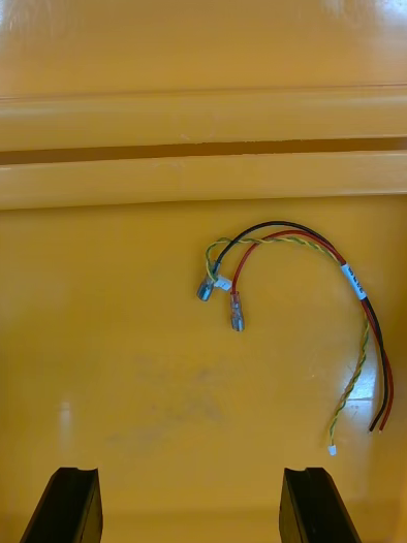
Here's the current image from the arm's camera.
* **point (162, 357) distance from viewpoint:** 24 cm
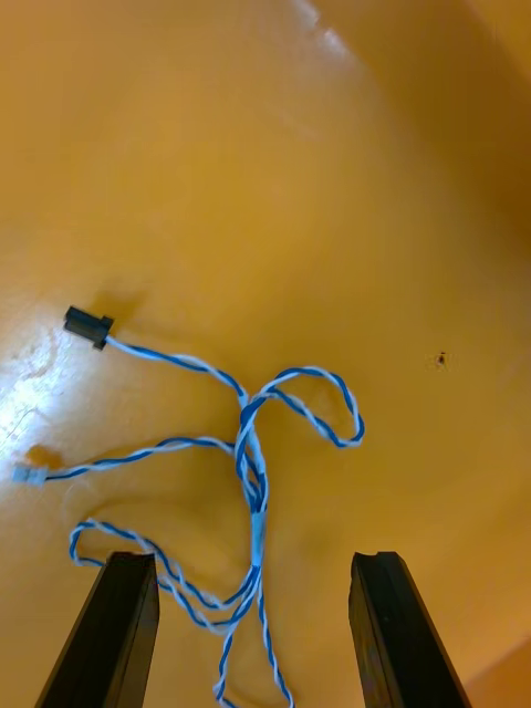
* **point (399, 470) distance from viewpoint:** 12 cm
